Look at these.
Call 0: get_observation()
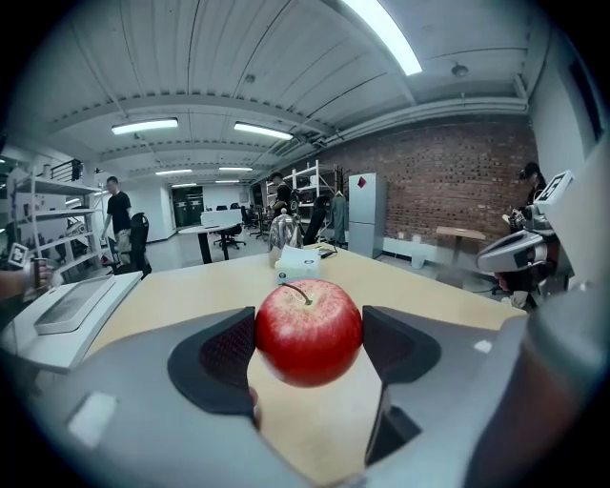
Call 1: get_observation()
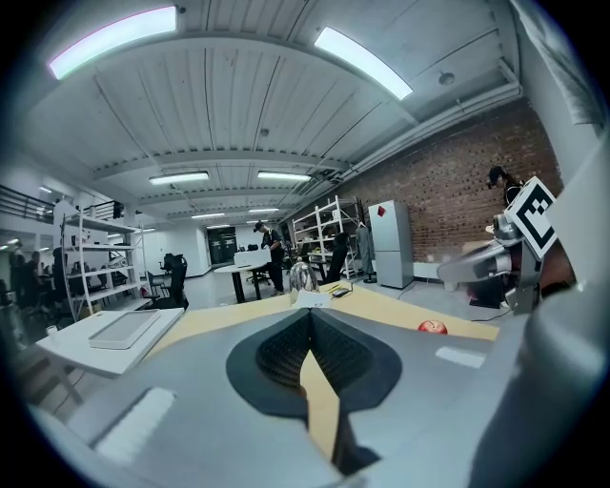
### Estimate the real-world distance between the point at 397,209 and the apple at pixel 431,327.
Approx. 2.34 meters.

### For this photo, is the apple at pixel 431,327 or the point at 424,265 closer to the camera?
The apple at pixel 431,327.

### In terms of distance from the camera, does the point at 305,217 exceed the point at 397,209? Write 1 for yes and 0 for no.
1

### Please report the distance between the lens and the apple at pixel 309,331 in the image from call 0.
Approx. 0.07 meters.

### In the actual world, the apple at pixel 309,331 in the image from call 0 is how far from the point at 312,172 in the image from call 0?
Approx. 3.62 meters.

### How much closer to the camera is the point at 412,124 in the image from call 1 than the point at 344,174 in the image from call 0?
1.55 meters.

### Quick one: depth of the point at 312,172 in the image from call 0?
Approx. 3.27 meters.

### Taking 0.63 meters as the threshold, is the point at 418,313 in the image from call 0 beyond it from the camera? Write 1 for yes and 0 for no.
0

